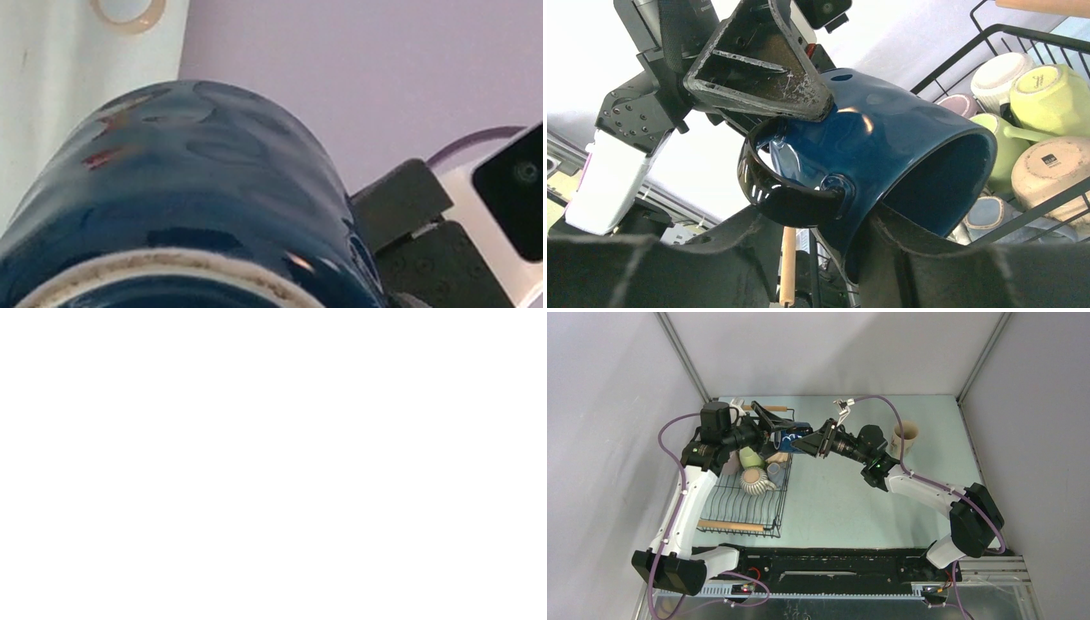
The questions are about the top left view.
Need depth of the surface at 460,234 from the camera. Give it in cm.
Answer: Approx. 24.4 centimeters.
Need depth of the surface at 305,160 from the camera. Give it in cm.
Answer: Approx. 14.9 centimeters.
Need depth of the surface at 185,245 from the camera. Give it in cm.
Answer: Approx. 10.3 centimeters.
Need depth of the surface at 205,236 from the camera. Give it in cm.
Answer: Approx. 10.5 centimeters.
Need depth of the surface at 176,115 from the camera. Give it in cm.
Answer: Approx. 14.5 centimeters.
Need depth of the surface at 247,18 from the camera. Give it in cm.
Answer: Approx. 90.9 centimeters.
